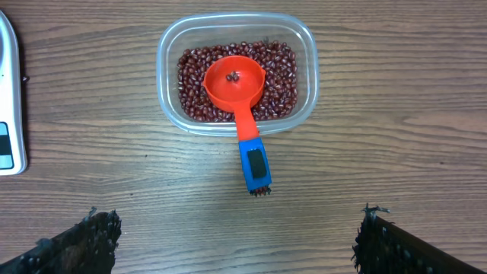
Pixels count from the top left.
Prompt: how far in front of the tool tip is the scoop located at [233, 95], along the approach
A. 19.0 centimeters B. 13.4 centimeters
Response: A.

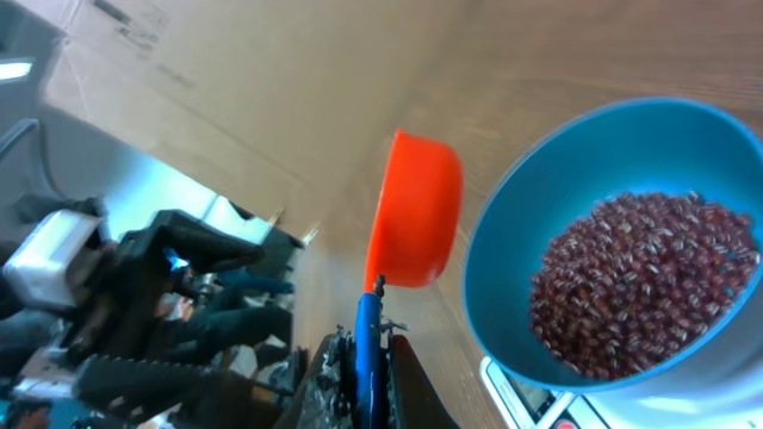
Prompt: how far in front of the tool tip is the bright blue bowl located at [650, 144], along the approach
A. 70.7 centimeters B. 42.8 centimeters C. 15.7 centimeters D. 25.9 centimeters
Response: C.

